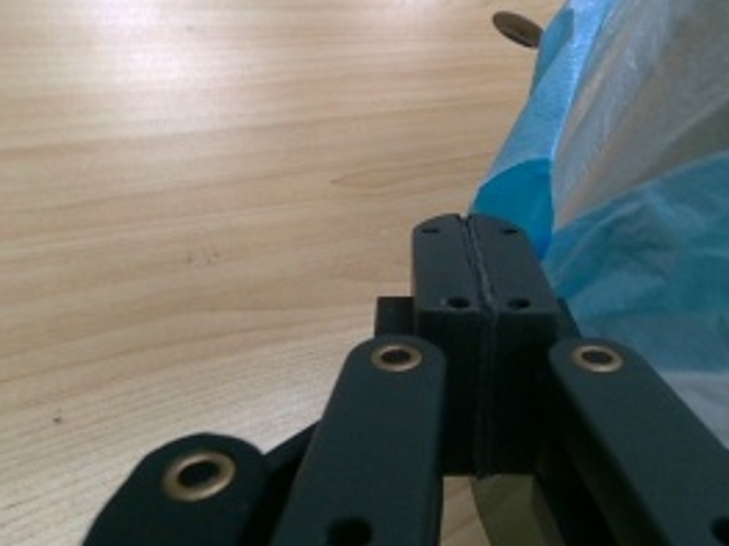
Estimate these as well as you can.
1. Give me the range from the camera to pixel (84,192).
roughly 26.4cm
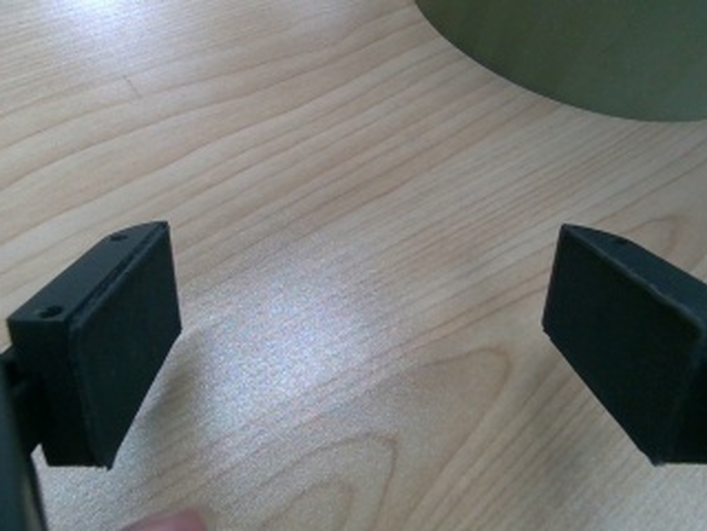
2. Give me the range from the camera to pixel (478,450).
roughly 10.6cm
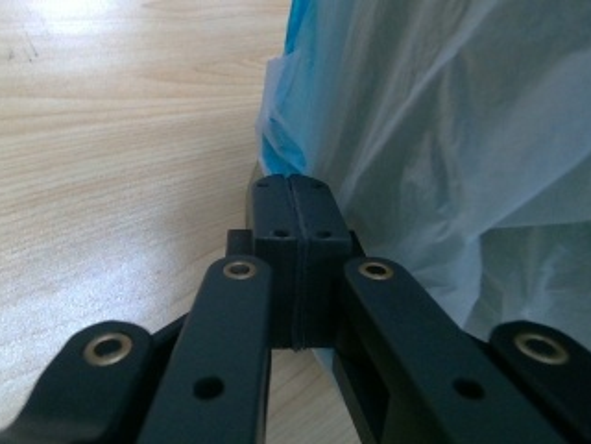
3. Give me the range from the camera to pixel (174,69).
roughly 22.0cm
